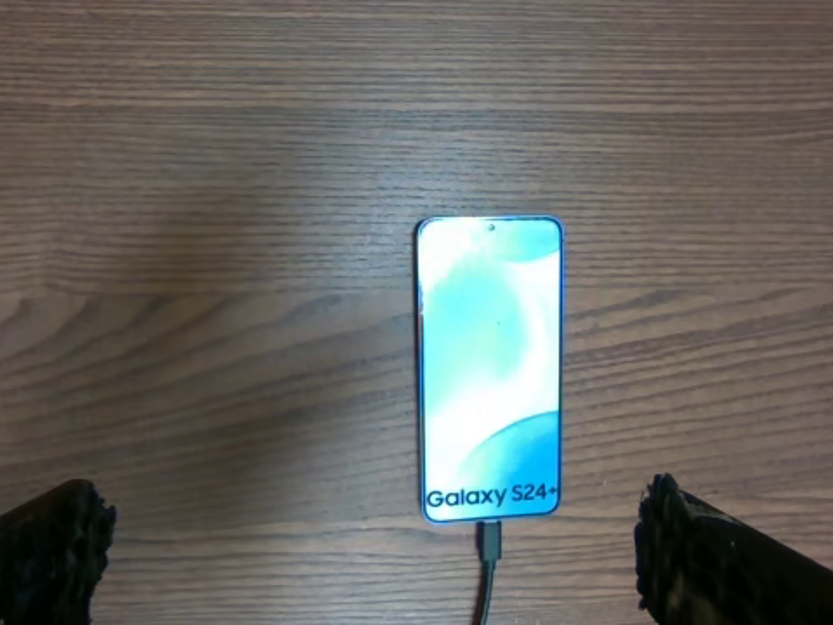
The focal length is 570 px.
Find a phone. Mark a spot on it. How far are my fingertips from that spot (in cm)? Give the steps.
Where the fingertips would meet: at (374, 513), depth ~ 9.5 cm
Phone: at (490, 368), depth ~ 29.0 cm
Ahead = object depth - fingertip depth = 29.0 - 9.5 = 19.5 cm
Right of the fingertips ~ 5.8 cm
Down from the fingertips ~ -0.5 cm
Total distance = sqrt(ahead**2 + right**2 + down**2) = sqrt(19.5**2 + 5.8**2 + (-0.5)**2) = 20.4 cm
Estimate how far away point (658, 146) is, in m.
0.30
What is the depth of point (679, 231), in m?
0.30
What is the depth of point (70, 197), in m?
0.27
